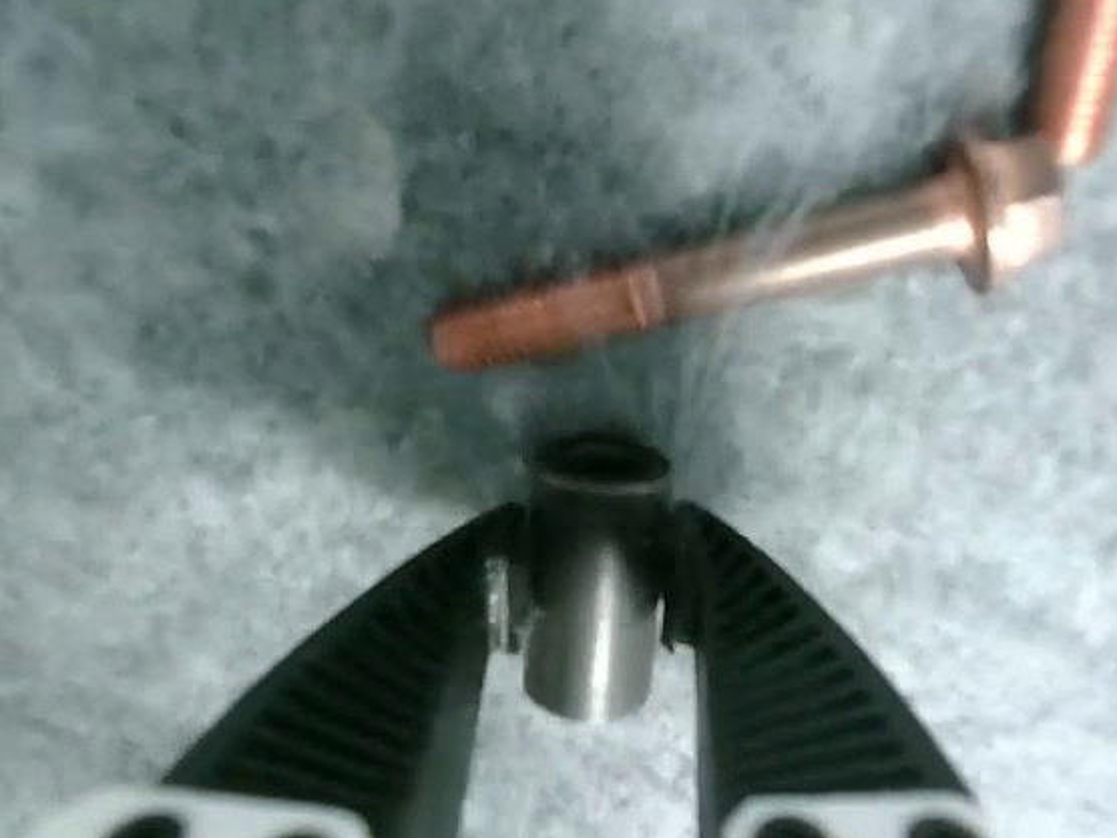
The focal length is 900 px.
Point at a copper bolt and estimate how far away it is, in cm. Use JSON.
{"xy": [987, 214], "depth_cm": 10.1}
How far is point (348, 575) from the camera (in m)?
0.126
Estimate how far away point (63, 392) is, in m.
0.118
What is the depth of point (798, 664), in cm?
9.4
